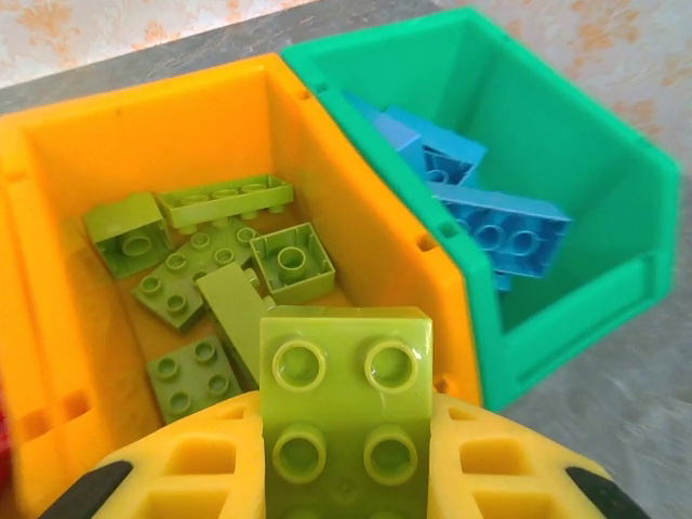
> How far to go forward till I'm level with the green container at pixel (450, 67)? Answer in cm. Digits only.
20
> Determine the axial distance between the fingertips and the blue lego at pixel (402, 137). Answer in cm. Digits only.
13
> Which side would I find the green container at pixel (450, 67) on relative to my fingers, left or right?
right
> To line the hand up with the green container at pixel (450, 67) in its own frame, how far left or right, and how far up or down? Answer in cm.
right 6, up 7
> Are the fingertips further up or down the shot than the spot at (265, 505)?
up
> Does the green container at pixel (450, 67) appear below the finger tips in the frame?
no
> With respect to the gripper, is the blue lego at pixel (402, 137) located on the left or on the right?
right
